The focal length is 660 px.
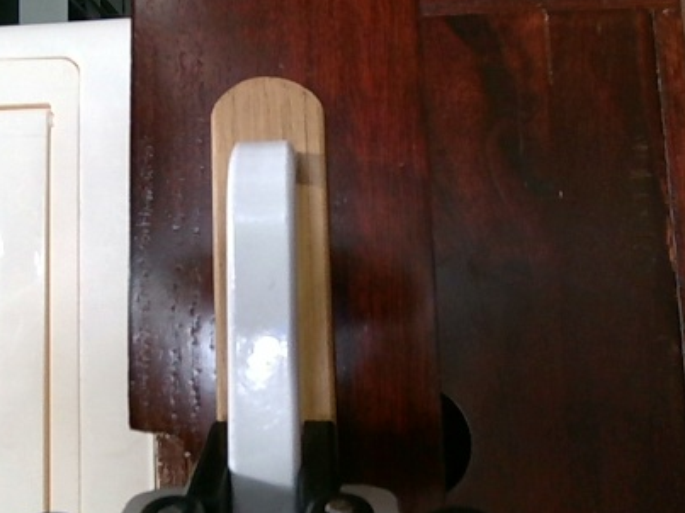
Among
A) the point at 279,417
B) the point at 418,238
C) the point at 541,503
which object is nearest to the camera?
the point at 279,417

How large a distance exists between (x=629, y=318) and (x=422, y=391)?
116 millimetres

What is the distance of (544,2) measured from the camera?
24.6cm

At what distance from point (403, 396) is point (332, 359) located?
0.02 metres

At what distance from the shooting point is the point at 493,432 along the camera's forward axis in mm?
244

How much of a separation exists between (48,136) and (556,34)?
198mm

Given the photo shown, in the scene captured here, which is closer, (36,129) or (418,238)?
(418,238)

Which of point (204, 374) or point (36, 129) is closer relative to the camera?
point (204, 374)

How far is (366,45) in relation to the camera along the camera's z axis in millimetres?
164

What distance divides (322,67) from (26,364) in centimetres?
16.9

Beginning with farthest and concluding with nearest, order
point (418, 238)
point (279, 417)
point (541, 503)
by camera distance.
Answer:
point (541, 503) > point (418, 238) > point (279, 417)

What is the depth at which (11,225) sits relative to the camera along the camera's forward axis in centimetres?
24.9

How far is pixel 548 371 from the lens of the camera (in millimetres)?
245

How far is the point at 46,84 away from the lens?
0.814 ft

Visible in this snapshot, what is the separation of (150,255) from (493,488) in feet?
0.50

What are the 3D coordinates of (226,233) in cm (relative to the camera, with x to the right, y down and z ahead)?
(-2.4, -0.5, 13.7)

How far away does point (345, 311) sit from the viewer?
16.5cm

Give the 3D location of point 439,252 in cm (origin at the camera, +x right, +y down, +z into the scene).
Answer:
(3.6, -0.2, 24.6)

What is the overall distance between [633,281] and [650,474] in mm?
69

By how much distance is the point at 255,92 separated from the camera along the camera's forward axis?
0.525 ft

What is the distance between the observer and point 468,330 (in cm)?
24.5

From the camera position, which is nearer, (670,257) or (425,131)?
(425,131)

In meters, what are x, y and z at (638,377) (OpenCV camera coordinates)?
(0.106, 0.043, 0.245)
